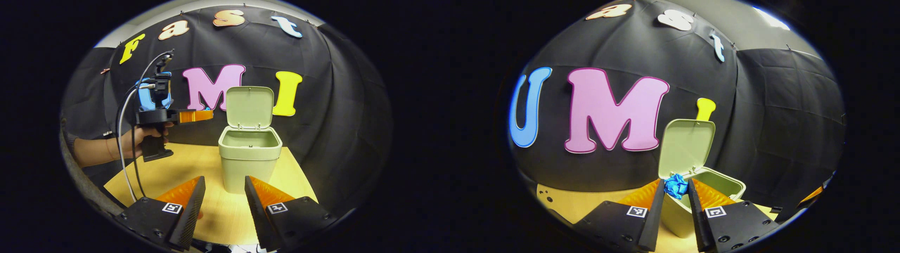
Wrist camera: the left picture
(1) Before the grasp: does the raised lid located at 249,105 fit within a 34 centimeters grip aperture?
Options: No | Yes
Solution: Yes
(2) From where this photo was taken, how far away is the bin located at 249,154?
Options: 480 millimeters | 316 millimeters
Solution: 316 millimeters
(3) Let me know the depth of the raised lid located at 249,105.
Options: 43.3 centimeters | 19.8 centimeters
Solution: 43.3 centimeters
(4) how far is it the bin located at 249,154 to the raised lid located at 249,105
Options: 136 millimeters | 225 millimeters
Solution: 225 millimeters
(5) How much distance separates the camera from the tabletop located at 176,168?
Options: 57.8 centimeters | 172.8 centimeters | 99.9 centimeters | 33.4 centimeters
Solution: 57.8 centimeters
